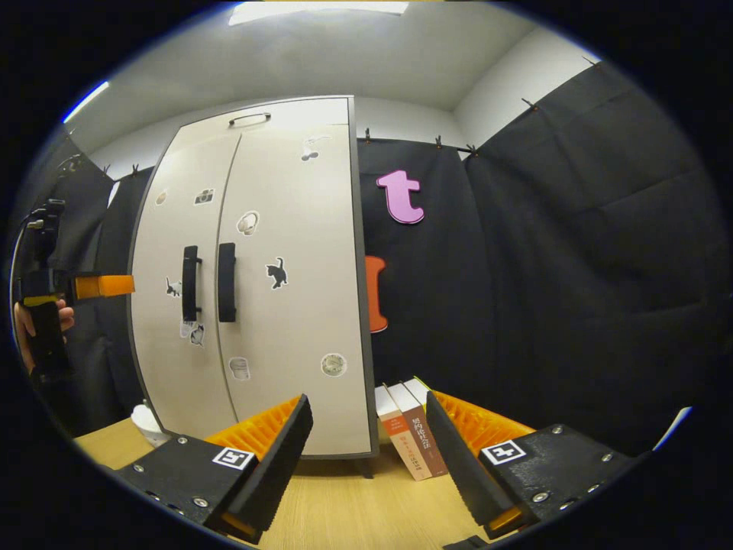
Distance (the surface at (248, 376), the surface at (347, 238)): 0.344 m
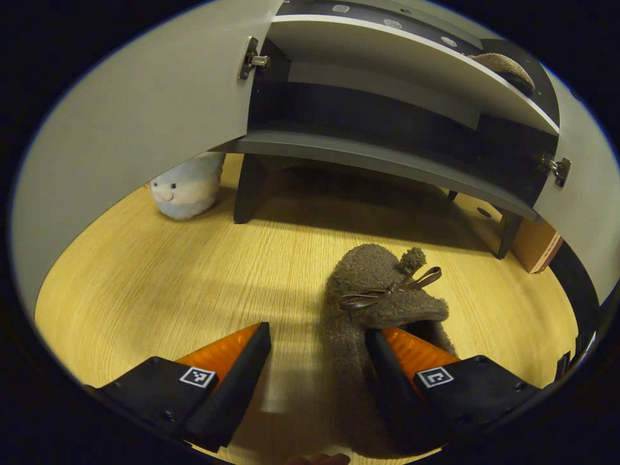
Distance (the surface at (227, 248), the surface at (420, 358)): 0.227 m
